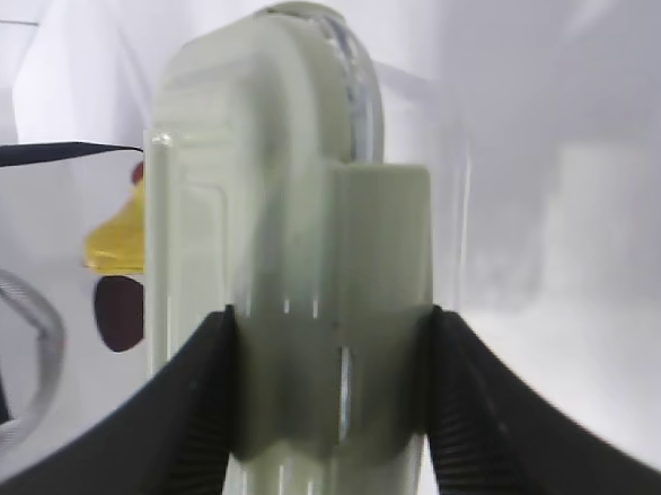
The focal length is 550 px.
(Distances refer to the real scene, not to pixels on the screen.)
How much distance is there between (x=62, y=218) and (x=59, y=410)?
12.6 centimetres

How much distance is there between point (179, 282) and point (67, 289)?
26.0cm

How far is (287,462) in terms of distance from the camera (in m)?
0.106

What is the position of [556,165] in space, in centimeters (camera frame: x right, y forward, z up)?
(6.8, 16.6, 2.5)

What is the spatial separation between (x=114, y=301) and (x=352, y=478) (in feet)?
1.049

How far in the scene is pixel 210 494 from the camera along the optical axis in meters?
0.088

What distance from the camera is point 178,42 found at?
1.138 feet

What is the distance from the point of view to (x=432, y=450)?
10.7 centimetres

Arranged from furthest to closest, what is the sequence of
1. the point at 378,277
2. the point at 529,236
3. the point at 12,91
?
the point at 12,91, the point at 529,236, the point at 378,277

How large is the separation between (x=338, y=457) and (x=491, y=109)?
124 millimetres

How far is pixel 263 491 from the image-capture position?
109mm

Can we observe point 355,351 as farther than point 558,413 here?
Yes

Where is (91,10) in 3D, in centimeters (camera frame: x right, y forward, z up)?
(-20.0, 46.2, 19.9)

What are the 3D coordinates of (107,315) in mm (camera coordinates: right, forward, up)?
(-151, 381, -46)

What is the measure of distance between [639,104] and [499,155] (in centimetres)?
4.5

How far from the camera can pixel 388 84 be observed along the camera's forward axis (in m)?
0.213

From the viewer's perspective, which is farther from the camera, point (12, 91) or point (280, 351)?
point (12, 91)

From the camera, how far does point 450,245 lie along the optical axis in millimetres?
205

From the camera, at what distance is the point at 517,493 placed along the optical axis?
63mm

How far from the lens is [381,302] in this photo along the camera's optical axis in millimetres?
100

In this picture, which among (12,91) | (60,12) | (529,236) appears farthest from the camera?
(12,91)

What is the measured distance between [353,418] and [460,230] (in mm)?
114

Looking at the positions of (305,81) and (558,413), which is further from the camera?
(305,81)
